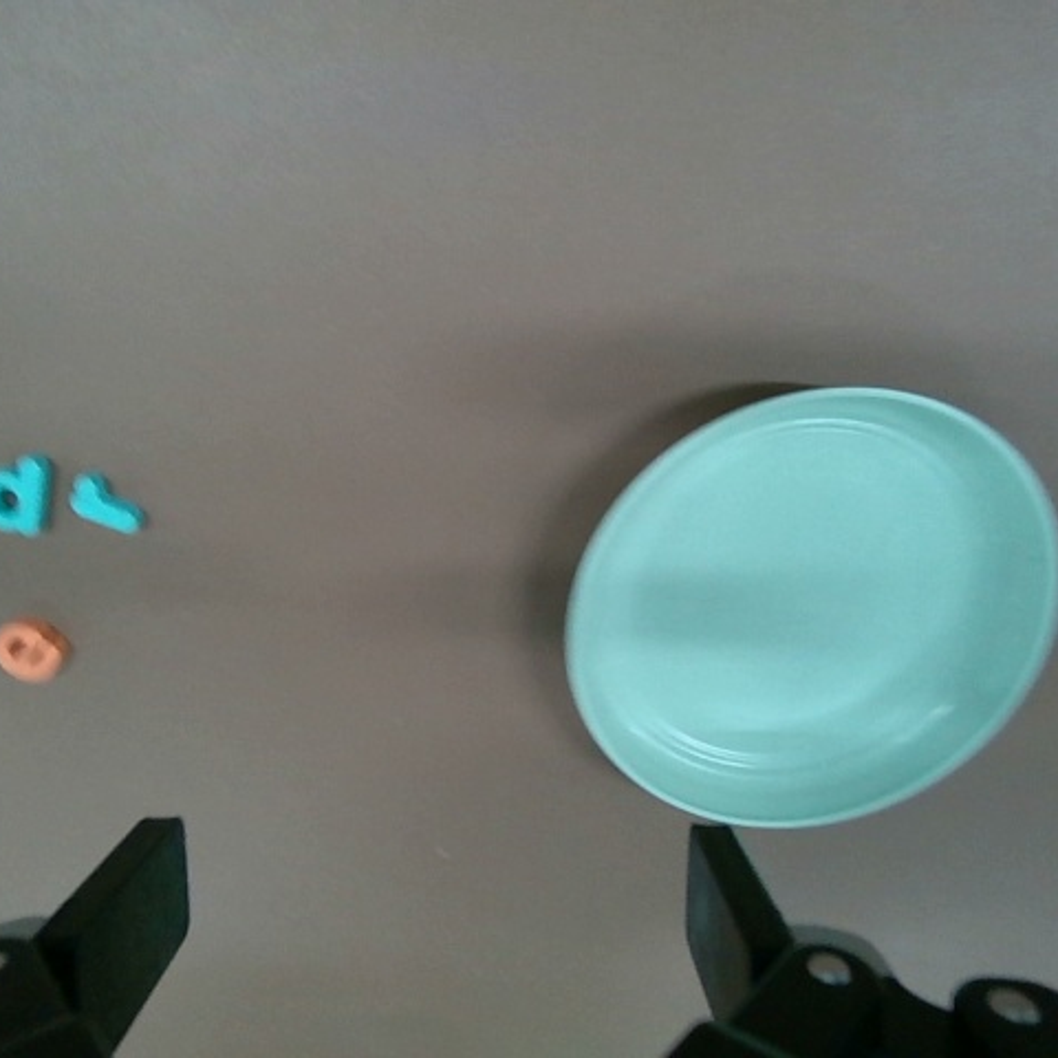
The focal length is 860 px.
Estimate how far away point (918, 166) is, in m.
0.304
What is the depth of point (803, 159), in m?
0.302
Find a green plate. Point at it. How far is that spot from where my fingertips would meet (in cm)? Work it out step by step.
Where the fingertips would meet: pixel (445, 843), depth: about 16.4 cm
Green plate: pixel (816, 600), depth: about 36.0 cm
Forward = object depth - fingertip depth = 36.0 - 16.4 = 19.6 cm
Right of the fingertips: about 14.4 cm
Down from the fingertips: about -3.1 cm
Straight-line distance = sqrt(forward^2 + right^2 + down^2) = sqrt(19.6^2 + 14.4^2 + (-3.1)^2) = 24.5 cm
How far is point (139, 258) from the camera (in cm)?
30.8
